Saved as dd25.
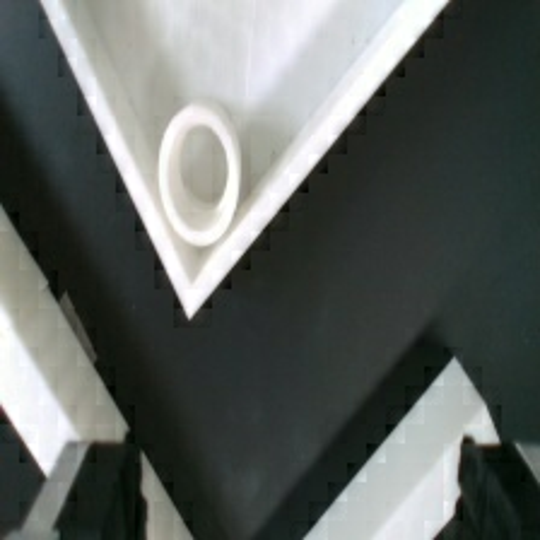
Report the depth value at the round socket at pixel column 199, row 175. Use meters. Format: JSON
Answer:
{"value_m": 0.180}
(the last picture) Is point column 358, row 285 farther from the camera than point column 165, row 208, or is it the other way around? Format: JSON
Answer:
{"value": "point column 358, row 285"}
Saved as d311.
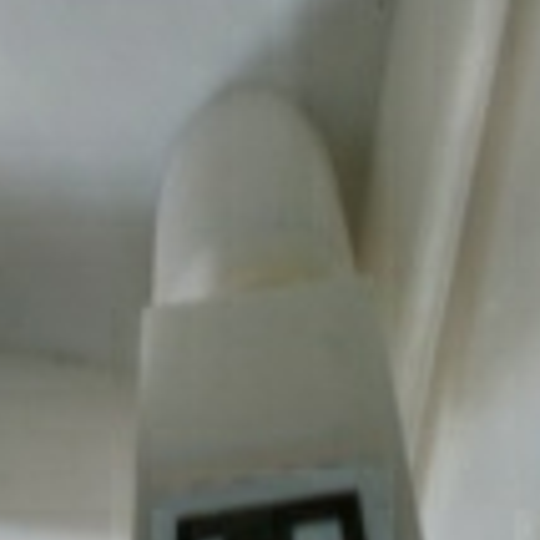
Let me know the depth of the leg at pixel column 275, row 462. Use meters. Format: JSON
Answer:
{"value_m": 0.093}
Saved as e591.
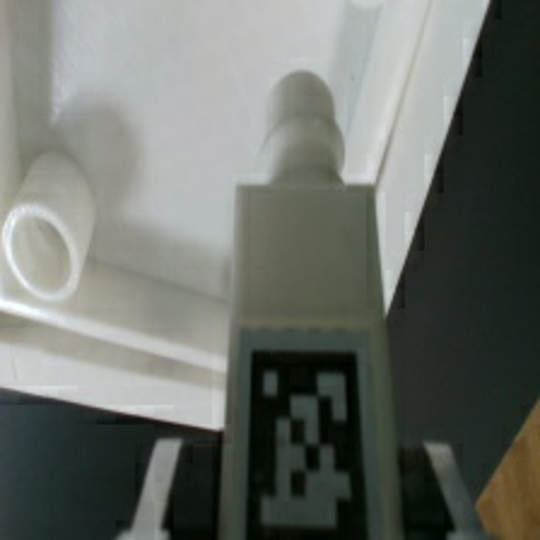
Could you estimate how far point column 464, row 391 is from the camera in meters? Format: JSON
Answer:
{"value_m": 0.267}
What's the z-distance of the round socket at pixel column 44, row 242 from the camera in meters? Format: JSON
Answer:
{"value_m": 0.189}
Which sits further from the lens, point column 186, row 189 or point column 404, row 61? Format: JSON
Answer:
{"value": "point column 186, row 189"}
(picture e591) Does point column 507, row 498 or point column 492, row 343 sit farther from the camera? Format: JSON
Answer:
{"value": "point column 507, row 498"}
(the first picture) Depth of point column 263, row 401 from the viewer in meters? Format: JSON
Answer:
{"value_m": 0.203}
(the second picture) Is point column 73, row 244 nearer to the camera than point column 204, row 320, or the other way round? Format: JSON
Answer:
{"value": "point column 204, row 320"}
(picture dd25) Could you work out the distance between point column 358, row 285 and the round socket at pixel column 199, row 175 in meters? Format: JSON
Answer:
{"value_m": 0.085}
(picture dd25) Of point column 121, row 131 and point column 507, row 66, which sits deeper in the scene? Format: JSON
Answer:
{"value": "point column 507, row 66"}
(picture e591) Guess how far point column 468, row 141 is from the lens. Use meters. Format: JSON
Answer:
{"value_m": 0.195}
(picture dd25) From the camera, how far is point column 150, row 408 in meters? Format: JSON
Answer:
{"value_m": 0.201}
